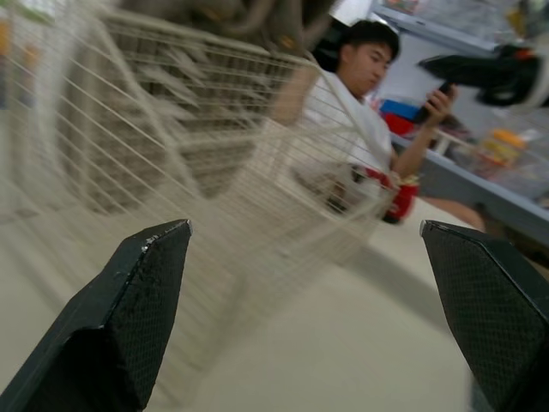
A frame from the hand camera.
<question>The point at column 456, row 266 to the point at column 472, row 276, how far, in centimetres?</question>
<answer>0.7 centimetres</answer>
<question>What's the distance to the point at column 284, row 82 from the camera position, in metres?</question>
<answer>0.341 metres</answer>
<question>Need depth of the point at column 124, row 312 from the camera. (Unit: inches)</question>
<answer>2.4 inches</answer>
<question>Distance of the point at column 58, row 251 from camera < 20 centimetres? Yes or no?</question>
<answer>no</answer>
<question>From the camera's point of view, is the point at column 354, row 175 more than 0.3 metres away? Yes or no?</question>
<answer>yes</answer>
